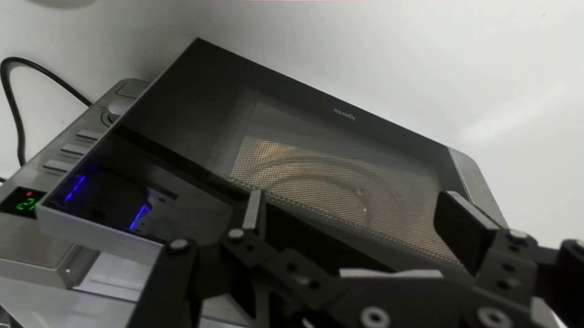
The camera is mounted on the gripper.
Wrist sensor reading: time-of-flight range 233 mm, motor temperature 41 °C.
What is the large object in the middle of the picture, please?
It is a microwave oven, with its door open.
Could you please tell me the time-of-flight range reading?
233 mm
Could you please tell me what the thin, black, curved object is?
It looks like a power cord.
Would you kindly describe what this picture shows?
A silver and black microwave with its door ajar sits against a white surface, with a black robot gripper in the foreground.
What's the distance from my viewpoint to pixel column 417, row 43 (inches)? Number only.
12.9
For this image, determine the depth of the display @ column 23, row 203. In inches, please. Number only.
9.1
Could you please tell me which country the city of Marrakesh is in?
Marrakesh is in Morocco.
